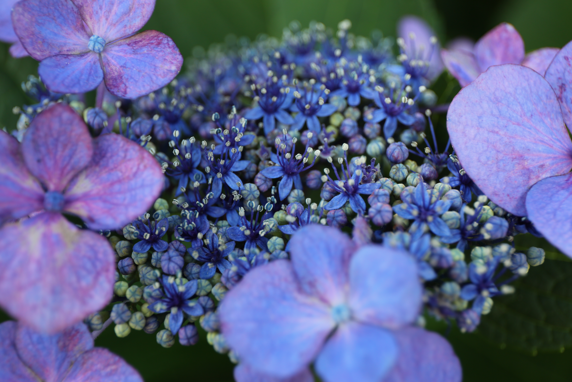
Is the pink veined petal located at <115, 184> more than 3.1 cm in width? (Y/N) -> N
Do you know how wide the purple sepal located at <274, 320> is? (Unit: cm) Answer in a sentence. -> Edge to edge, the purple sepal located at <274, 320> spans 1.8 cm.
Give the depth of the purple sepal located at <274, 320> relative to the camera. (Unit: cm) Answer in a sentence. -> From the viewpoint of this photo, the purple sepal located at <274, 320> is 10.3 cm away.
